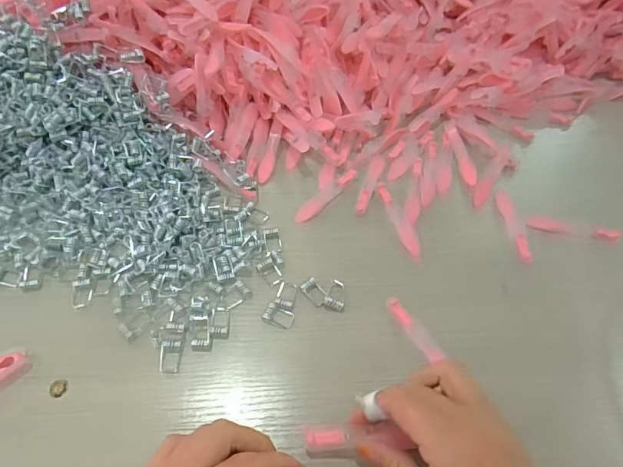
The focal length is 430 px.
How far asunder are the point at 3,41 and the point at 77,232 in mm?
195

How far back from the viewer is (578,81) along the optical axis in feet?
1.636

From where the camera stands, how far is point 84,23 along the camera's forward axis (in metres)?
0.405

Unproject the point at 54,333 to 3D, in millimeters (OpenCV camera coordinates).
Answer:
(-189, 74, 314)

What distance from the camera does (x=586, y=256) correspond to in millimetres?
368

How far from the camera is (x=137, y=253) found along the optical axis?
0.342 metres

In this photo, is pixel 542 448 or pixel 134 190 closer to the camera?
pixel 542 448

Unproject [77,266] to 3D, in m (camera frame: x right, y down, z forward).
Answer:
(-0.186, 0.026, 0.340)

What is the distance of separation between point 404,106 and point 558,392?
0.953 ft

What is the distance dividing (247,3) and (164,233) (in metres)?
0.256

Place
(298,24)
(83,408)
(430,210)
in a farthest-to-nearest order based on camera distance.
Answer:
(298,24), (430,210), (83,408)

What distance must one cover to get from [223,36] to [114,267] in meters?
0.248

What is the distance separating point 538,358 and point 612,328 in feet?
0.205

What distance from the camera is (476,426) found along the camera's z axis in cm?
23.2

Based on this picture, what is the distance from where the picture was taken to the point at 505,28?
0.502 meters

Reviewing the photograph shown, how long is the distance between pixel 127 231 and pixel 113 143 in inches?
3.56

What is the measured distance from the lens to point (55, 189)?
0.370 meters

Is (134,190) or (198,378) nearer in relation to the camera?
(198,378)

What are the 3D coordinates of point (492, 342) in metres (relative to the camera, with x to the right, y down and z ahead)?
(0.140, 0.084, 0.339)

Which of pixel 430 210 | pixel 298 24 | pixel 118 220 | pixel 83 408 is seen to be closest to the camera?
pixel 83 408

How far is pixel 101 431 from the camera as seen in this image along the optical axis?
0.281m

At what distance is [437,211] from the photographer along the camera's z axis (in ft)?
1.305

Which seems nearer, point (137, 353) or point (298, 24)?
point (137, 353)
